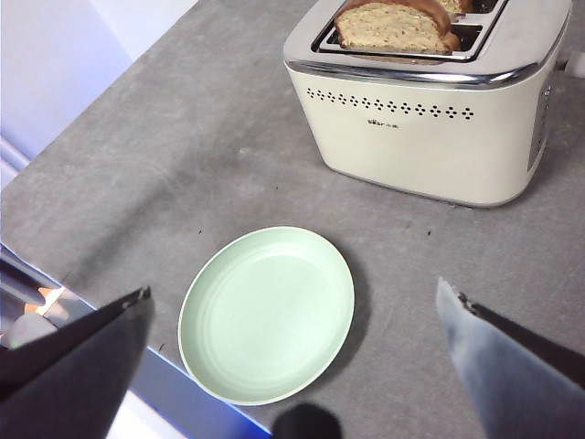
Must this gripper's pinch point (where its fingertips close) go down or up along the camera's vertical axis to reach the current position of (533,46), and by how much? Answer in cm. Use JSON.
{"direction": "up", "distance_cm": 15.7}

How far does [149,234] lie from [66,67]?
3.144ft

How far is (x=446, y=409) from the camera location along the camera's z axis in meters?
0.354

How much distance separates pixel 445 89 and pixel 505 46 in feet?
0.175

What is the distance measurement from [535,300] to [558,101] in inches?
10.57

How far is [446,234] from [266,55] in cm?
51.0

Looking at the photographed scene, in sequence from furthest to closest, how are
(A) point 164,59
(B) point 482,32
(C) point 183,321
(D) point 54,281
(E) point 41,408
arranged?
(A) point 164,59 → (D) point 54,281 → (C) point 183,321 → (B) point 482,32 → (E) point 41,408

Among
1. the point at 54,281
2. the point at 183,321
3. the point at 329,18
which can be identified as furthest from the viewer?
the point at 54,281

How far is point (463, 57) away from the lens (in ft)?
1.086

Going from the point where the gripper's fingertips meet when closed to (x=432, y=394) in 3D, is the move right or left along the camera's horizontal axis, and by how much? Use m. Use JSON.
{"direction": "right", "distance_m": 0.117}

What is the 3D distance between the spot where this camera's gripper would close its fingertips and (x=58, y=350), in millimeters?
69

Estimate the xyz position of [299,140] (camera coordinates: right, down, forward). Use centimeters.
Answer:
(-0.1, -11.5, 61.0)

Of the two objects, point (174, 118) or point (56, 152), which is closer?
point (174, 118)

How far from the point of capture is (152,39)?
48.86 inches

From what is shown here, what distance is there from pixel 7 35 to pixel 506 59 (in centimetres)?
132.0

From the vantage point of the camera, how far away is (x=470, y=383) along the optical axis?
0.377ft

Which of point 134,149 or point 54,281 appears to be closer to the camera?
point 54,281

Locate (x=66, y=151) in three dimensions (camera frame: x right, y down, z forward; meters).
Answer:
(-0.447, -0.128, 0.793)

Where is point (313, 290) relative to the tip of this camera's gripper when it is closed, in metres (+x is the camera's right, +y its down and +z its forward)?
(0.015, 0.052, 0.310)

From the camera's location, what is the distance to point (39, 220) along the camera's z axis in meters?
0.689

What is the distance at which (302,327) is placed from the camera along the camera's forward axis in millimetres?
427

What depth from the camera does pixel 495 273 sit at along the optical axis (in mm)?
407

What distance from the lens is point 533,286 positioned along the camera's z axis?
39.0 cm

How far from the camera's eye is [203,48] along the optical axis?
865 millimetres

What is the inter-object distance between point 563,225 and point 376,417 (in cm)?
26.4

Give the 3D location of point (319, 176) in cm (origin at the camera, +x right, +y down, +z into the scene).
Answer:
(2.6, -5.5, 55.3)

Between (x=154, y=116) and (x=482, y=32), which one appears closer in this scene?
(x=482, y=32)
